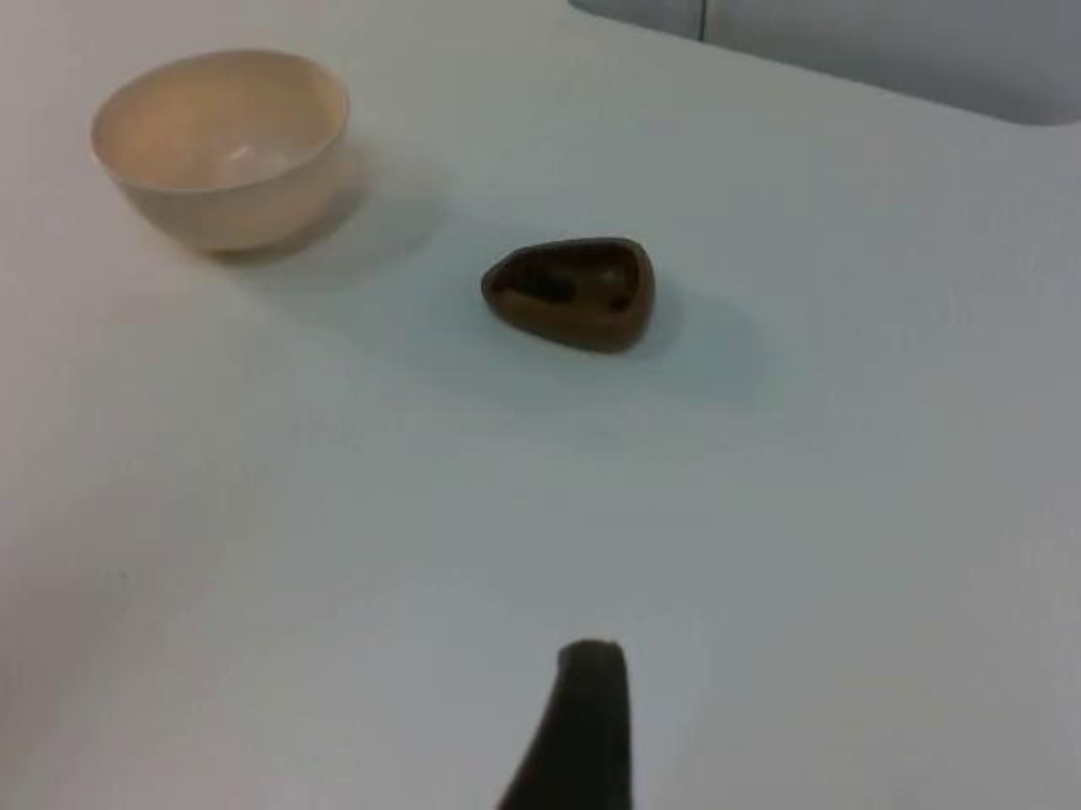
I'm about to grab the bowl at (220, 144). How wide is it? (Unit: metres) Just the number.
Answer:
0.136
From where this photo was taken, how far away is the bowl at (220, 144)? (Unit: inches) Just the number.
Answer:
25.8
